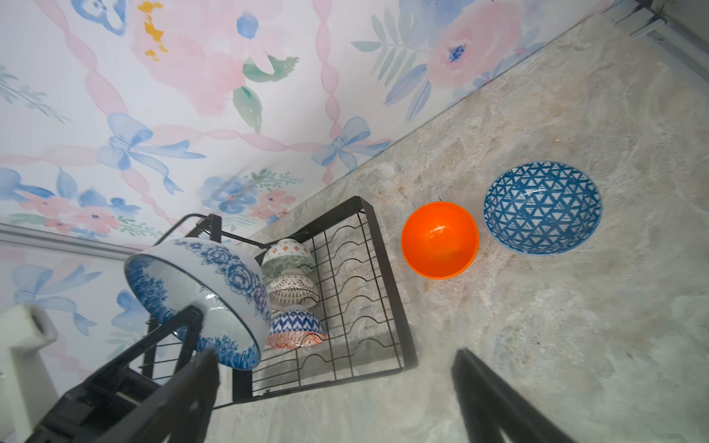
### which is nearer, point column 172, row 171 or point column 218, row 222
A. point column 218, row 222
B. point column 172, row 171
A. point column 218, row 222

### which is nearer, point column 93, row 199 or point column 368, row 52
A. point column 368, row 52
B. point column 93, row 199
A. point column 368, row 52

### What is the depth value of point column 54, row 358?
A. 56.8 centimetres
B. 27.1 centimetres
A. 56.8 centimetres

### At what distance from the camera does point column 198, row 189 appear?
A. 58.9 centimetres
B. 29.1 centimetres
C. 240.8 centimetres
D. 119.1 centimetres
A. 58.9 centimetres

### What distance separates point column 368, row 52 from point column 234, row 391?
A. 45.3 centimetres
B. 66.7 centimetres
B. 66.7 centimetres

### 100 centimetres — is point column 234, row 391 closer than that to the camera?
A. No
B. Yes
B. Yes

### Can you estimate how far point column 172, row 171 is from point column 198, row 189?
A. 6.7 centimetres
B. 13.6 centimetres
A. 6.7 centimetres

